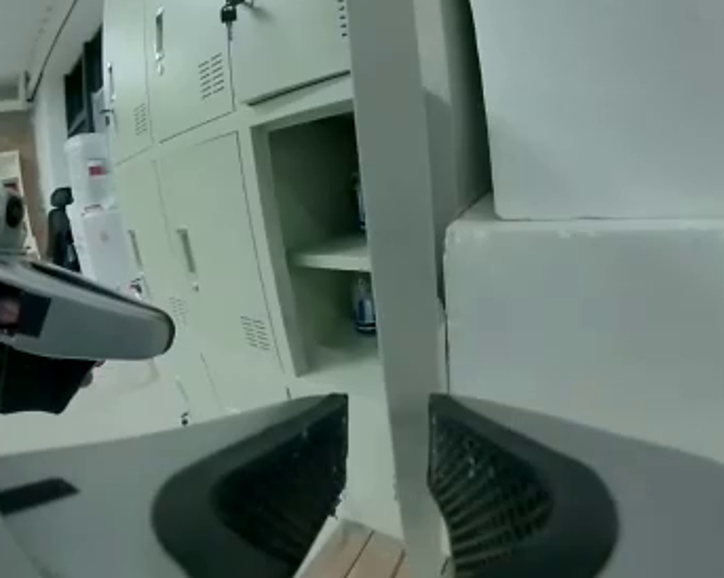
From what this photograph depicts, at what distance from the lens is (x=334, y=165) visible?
1.879 feet

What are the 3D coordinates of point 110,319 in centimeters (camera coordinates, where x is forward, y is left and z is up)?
(13.0, 11.7, -1.8)

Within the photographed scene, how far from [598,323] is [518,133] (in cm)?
16.1

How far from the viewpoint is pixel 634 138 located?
0.17m

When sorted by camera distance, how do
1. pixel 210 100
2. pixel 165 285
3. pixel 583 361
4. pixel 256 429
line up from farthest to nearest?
1. pixel 165 285
2. pixel 210 100
3. pixel 583 361
4. pixel 256 429

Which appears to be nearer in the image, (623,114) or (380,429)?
(623,114)

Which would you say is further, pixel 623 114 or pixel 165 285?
pixel 165 285

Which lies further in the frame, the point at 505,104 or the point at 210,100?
the point at 210,100

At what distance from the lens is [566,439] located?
0.245 ft

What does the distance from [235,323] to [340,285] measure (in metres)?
0.22

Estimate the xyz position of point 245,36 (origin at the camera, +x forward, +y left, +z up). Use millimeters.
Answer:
(333, 163, 332)

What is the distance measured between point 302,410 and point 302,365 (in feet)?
1.57

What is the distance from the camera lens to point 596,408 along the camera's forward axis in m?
0.23

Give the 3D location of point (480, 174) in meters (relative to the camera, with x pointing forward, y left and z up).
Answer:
(0.315, -0.129, 0.123)

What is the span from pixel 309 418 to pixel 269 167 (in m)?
0.42

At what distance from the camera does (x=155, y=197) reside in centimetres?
60.1

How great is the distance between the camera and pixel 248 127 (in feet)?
1.32

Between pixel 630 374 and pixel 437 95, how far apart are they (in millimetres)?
303

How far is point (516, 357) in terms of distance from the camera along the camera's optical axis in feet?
0.84

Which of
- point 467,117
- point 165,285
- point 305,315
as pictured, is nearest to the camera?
point 467,117

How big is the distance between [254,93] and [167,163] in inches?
11.74

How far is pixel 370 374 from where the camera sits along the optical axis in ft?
1.80

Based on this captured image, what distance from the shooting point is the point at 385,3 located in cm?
7.8
